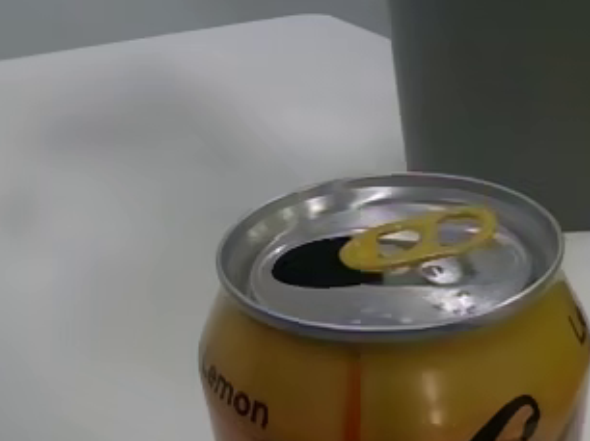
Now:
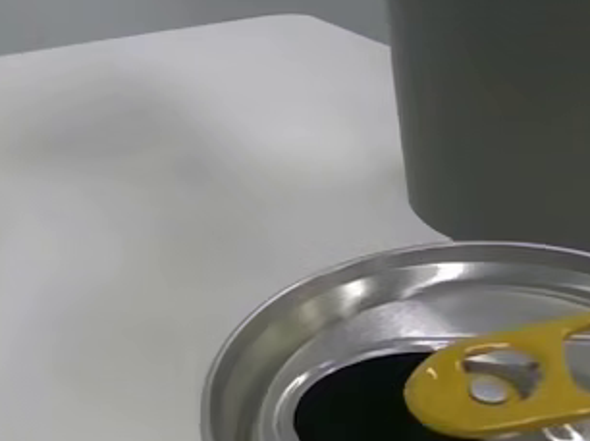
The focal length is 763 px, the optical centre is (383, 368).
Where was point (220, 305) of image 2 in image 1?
hidden
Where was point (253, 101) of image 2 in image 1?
[273, 94]
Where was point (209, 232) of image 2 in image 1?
[230, 209]
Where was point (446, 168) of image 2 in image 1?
[440, 151]
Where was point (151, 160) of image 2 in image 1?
[179, 147]
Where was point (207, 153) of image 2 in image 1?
[230, 141]
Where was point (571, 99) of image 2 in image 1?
[546, 88]
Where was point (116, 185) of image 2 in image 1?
[148, 169]
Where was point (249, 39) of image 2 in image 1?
[271, 37]
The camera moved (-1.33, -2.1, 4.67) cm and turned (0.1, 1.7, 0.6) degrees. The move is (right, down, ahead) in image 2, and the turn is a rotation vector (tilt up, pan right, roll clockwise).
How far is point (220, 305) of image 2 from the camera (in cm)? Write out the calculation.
Same point in image 1: hidden, so can't triangulate
Depth by eye ≈ 34.2 cm
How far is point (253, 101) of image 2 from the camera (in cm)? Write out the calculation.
Same point in image 1: (273, 94)
Lens distortion: small
With the camera's turn undone = (273, 94) rotated by (-0.1, -1.7, -0.6) degrees = (247, 95)
Shift in x = 247 - 253 = -6 px, too small to triangulate
Depth by eye ≈ 59.8 cm
